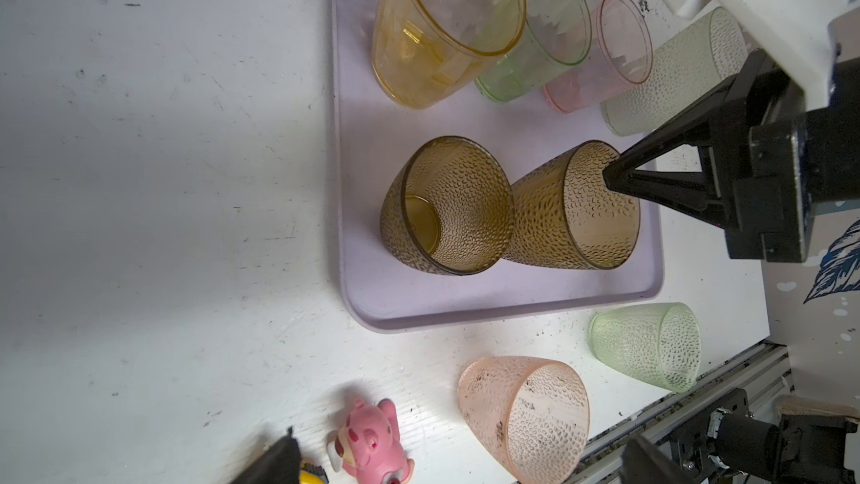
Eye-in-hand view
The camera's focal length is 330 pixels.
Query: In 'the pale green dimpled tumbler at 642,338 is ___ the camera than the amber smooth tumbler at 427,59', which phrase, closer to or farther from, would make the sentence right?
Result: farther from
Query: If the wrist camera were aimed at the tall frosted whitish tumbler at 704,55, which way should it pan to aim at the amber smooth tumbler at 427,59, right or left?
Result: left
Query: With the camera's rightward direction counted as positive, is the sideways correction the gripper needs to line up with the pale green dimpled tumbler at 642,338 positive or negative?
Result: positive
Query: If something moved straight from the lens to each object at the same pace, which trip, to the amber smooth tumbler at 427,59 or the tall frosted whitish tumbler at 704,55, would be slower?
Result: the tall frosted whitish tumbler
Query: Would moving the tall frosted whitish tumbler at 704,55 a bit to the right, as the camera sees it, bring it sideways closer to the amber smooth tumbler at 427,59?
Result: no
